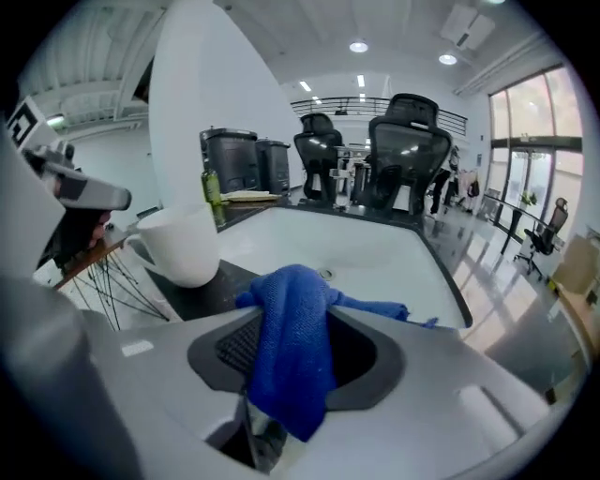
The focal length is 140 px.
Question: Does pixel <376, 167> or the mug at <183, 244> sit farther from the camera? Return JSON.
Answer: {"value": "pixel <376, 167>"}

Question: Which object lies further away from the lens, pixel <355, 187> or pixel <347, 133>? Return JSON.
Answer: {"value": "pixel <347, 133>"}

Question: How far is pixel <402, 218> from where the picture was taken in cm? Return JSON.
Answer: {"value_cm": 37.3}

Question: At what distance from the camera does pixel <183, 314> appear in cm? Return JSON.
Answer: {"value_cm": 10.7}

